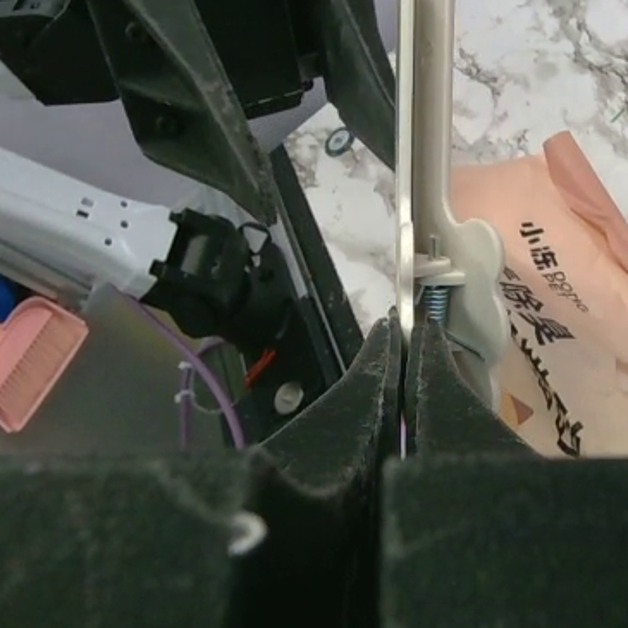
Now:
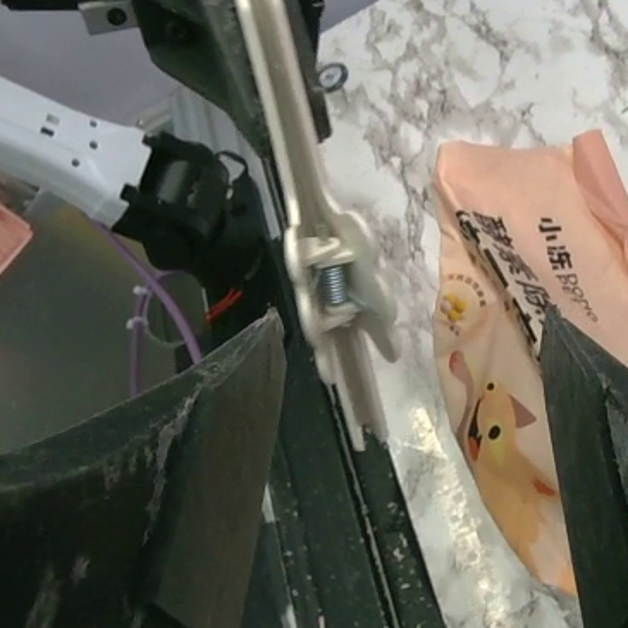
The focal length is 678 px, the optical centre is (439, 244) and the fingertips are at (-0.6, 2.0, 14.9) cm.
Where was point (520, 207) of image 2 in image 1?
[499, 216]
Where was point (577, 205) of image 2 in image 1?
[557, 206]
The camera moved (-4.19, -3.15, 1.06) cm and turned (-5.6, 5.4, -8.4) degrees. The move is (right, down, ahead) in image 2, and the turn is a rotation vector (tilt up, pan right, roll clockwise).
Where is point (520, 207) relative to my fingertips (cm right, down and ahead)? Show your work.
Match in image 1: (499, 216)
Lens distortion: small
Without the rotation = (499, 216) rotated by (5.6, -5.4, 8.4) degrees = (444, 154)
Parallax in x = 444 - 520 = -76 px
Pixels from centre = 444 - 439 = 5 px
Depth = (focal length * move right - pixels from centre * move ahead) / parallax = (678 * (-4.19) - 5 * 1.06) / (-76) = (-2840.82 - 5.3) / (-76) = -2846.12 / (-76) = 37.4 cm
Right of the camera = (x - centre x) * depth / focal length = (520 - 439) * 37.4 / 678 = 4.5 cm
Down from the camera = (y - centre y) * depth / focal length = (207 - 244) * 37.4 / 678 = -2.0 cm
Offset = (right, down, depth) - fingertips = (4.5, -2.0, 37.4) - (-0.6, 2.0, 14.9) = (5.1, -4.0, 22.5) cm
If I closed now, would that point be between the fingertips? no
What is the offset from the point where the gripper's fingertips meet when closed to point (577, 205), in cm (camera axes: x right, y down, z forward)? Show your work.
Match in image 1: (557, 206)
Lens distortion: small
Without the rotation = (557, 206) rotated by (5.6, -5.4, 8.4) degrees = (502, 153)
Parallax in x = 502 - 577 = -75 px
Pixels from centre = 502 - 439 = 63 px
Depth = (focal length * move right - pixels from centre * move ahead) / parallax = (678 * (-4.19) - 63 * 1.06) / (-75) = (-2840.82 - 66.78) / (-75) = -2907.6 / (-75) = 38.8 cm
Right of the camera = (x - centre x) * depth / focal length = (577 - 439) * 38.8 / 678 = 7.9 cm
Down from the camera = (y - centre y) * depth / focal length = (205 - 244) * 38.8 / 678 = -2.2 cm
Offset = (right, down, depth) - fingertips = (7.9, -2.2, 38.8) - (-0.6, 2.0, 14.9) = (8.5, -4.2, 23.9) cm
If I closed now, would that point be between the fingertips? no
